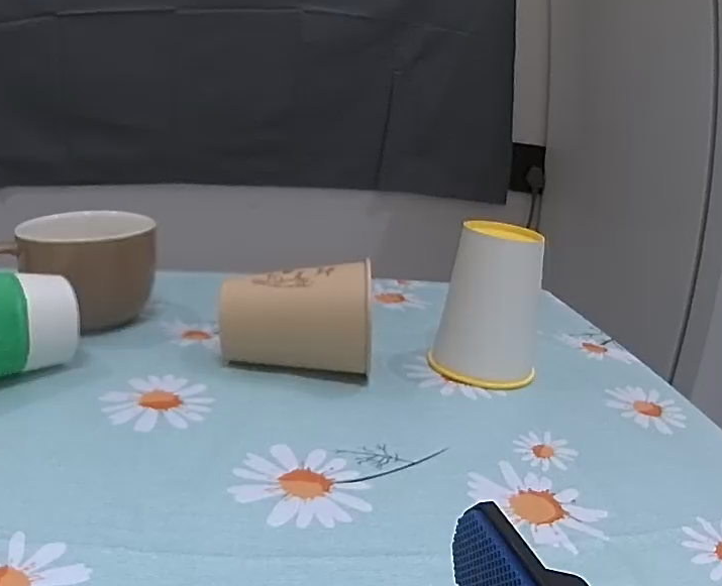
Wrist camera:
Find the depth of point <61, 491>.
The camera is separated from point <61, 491> by 22.5cm.
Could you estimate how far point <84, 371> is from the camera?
Looking through the camera, point <84, 371> is about 33.2cm away.
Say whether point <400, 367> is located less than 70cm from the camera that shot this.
yes
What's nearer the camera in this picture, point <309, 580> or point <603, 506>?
Between point <309, 580> and point <603, 506>, the lens is nearest to point <309, 580>.
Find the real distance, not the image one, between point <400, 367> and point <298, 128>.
Between point <400, 367> and point <298, 128>, the distance is 71.6cm.
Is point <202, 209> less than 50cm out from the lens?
no
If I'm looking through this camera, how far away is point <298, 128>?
The distance from the camera to point <298, 128> is 102.0cm.
